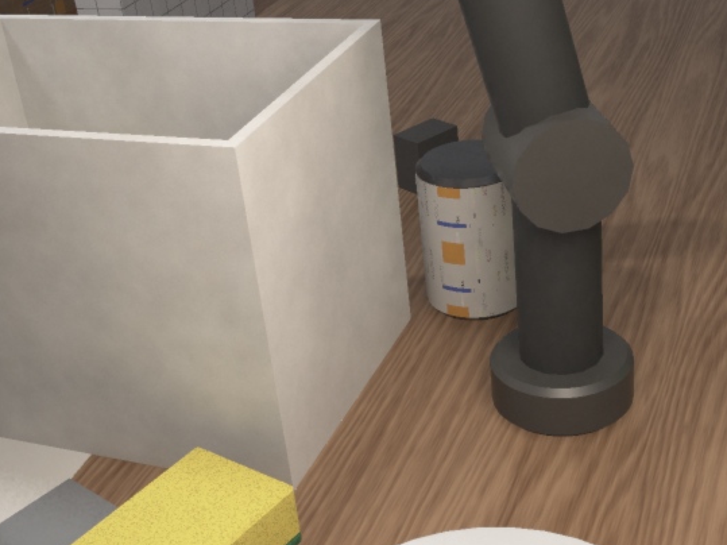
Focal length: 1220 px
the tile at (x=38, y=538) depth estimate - 0.697 meters.
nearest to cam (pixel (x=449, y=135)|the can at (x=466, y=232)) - The can at (x=466, y=232).
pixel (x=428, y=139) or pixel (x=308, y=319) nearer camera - Pixel (x=308, y=319).
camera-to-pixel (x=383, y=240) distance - 0.810 meters.
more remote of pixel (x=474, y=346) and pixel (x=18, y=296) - Pixel (x=474, y=346).
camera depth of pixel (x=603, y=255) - 0.926 meters.
